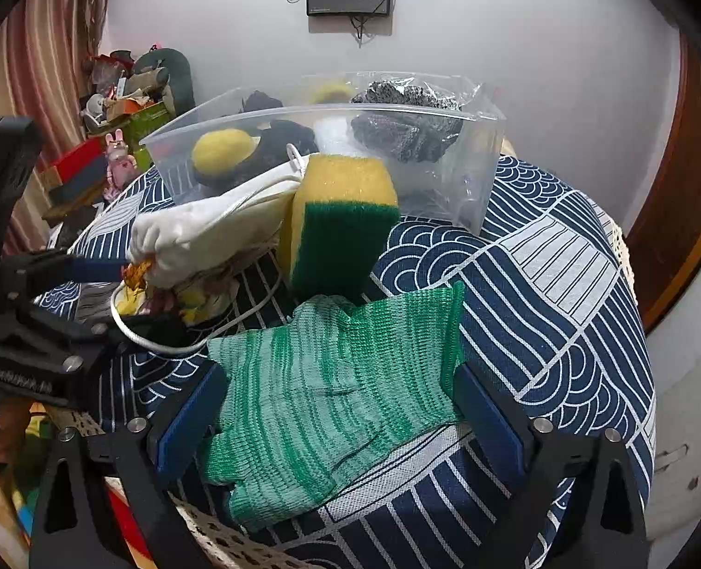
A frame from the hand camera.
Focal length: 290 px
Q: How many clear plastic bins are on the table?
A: One
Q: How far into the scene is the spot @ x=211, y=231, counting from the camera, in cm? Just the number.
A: 10.5
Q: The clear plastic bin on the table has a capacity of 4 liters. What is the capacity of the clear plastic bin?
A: 4 liters
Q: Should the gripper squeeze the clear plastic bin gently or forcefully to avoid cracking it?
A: Gently
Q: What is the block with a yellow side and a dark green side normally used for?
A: Scrubbing dishes and surfaces
